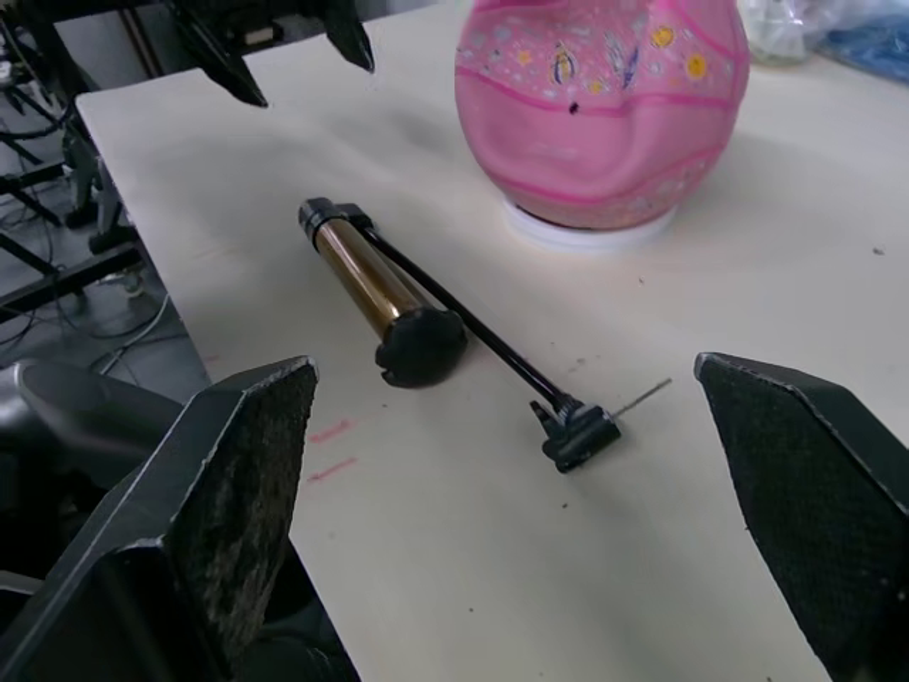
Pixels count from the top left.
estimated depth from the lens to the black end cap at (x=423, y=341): 26.4 centimeters.
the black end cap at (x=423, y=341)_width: 4.4 centimeters.
